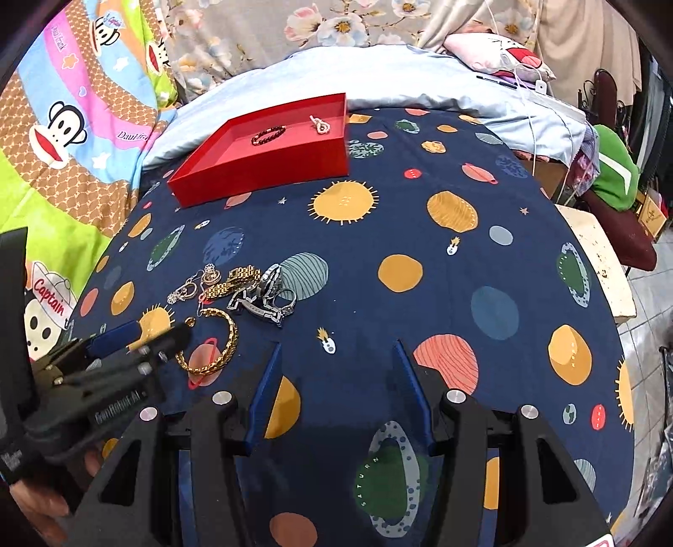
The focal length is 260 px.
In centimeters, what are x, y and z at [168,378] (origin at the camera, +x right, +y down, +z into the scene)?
(-14.1, 8.0, 17.4)

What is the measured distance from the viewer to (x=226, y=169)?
27.2cm

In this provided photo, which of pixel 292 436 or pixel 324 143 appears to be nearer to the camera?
pixel 292 436

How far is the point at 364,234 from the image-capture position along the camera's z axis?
0.227 meters

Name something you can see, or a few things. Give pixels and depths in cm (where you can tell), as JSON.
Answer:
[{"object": "silver watch", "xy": [269, 301], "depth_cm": 19.9}, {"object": "dark bead bracelet", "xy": [267, 134]}, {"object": "gold chain bracelet", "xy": [215, 346]}, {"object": "gold watch", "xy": [232, 281], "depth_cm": 21.0}, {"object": "green cloth", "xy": [615, 172]}, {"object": "red tray", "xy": [269, 176], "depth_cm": 28.5}]

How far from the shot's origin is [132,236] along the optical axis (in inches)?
12.67

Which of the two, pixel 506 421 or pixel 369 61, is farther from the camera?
pixel 369 61

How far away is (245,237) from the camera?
0.254 m

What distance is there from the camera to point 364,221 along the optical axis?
9.30 inches

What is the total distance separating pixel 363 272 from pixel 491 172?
0.221m

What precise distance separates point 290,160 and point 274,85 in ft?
2.041

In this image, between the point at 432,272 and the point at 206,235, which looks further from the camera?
the point at 206,235

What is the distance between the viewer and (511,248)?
0.194 metres

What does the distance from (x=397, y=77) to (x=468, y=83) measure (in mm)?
192

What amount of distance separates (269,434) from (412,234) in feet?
0.627

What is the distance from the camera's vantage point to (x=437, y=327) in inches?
6.57

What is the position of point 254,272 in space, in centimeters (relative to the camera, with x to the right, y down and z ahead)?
(-7.0, -0.9, 21.3)

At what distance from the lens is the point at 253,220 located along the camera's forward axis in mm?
268
